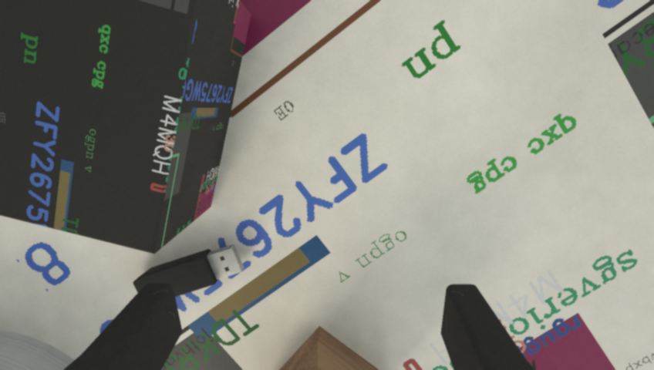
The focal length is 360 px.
Is the box at (116,113) nearer the camera than the plug at (193,270), or is it the reverse?
(1) the box (2) the plug
(1) the box

Tell me the distance from the camera to the spot at (431,112).
(1) 5.8 inches (2) 2.8 inches
(1) 5.8 inches

4 inches: is the spot at (45,246) farther than that from the camera?
(1) No (2) Yes
(2) Yes

camera to the spot at (500,28) distance pls
(1) 2.8 inches (2) 5.5 inches
(2) 5.5 inches

The spot at (575,122) vs the spot at (92,202): how much deeper into the scene is the first?
(1) 1.8 inches (2) 3.5 inches
(1) 1.8 inches

How far away from the viewer does the spot at (516,175) sit?
(1) 6.0 inches (2) 3.1 inches
(1) 6.0 inches

